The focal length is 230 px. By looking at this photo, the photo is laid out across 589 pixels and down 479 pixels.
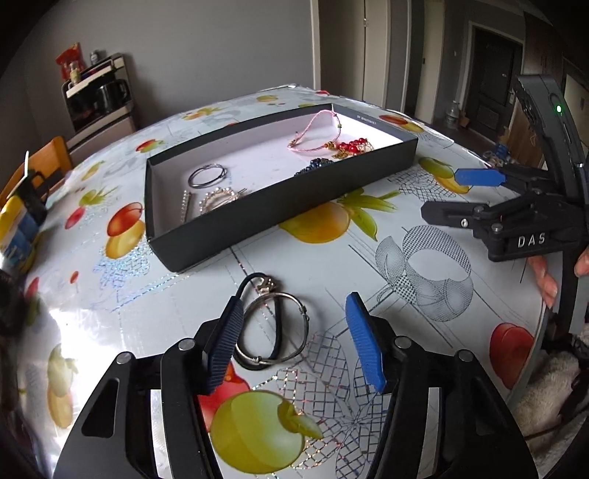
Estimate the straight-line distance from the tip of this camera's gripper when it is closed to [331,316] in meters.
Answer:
0.027

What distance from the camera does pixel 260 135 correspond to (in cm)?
29.8

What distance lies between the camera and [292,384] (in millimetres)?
111

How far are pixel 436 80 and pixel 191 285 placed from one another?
3.533 m

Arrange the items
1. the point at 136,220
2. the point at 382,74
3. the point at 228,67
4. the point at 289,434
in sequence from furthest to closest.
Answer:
the point at 382,74
the point at 228,67
the point at 136,220
the point at 289,434

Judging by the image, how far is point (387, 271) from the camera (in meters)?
0.158

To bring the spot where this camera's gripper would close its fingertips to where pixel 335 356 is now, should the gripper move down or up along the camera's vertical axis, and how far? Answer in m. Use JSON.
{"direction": "down", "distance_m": 0.032}

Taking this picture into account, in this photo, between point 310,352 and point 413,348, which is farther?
point 310,352

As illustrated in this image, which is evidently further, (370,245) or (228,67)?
(228,67)

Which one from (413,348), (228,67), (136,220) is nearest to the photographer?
(413,348)

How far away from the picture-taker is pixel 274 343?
12.8 centimetres

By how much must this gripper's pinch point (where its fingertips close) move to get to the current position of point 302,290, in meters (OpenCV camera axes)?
(0.005, -0.003, 0.022)

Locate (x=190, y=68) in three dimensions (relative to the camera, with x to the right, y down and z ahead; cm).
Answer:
(-62.9, -105.1, 95.1)

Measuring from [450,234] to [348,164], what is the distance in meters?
0.116

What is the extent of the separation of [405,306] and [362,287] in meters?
0.034

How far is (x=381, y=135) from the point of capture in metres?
0.271

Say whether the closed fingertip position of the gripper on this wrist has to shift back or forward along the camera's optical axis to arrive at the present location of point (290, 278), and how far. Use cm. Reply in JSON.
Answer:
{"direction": "forward", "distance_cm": 2.9}

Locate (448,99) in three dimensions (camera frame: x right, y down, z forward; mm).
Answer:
(2378, -2227, 2366)

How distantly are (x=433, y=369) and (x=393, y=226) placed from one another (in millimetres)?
149

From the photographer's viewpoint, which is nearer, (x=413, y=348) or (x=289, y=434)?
(x=413, y=348)

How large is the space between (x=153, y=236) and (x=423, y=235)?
0.223 m

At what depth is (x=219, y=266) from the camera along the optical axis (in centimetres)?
16.8

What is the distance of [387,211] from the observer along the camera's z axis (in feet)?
0.657

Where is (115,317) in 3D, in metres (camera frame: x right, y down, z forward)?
(-0.148, 0.061, 0.137)

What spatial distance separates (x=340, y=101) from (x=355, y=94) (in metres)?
2.084

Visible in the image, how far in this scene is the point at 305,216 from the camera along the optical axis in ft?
0.655

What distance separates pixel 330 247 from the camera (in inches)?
6.91
